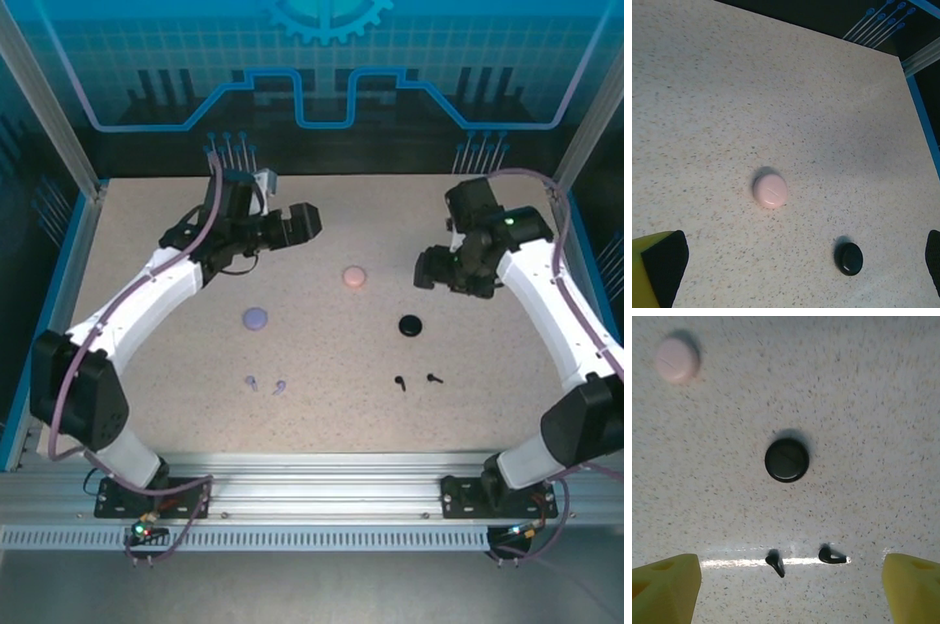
**Distance, the pink case at x=770, y=190 to pixel x=850, y=276? (in cm) Number only.**
19.6

**Estimate depth: pixel x=734, y=190. (in cm) Number only.**
33.6

**Check which of pixel x=737, y=29 and the pink case at x=770, y=190 is farther from the camera.**
pixel x=737, y=29

**what's the real distance pixel x=689, y=286 to pixel x=734, y=190
(in cm) Number only.**
11.8

**What is the distance between the camera and pixel x=849, y=186? (in cm) Number only.**
44.4

**Give me the direct distance from pixel x=824, y=28 to pixel x=849, y=186. (in cm) Number only.**
34.1

**Pixel x=850, y=276 — depth? (in cm) Number only.**
38.8

